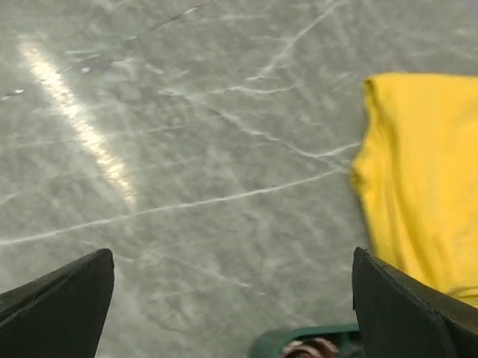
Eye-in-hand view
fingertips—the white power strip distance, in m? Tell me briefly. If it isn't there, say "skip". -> skip
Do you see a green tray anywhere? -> Yes
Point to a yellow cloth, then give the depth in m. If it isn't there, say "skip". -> column 458, row 179, 0.432 m
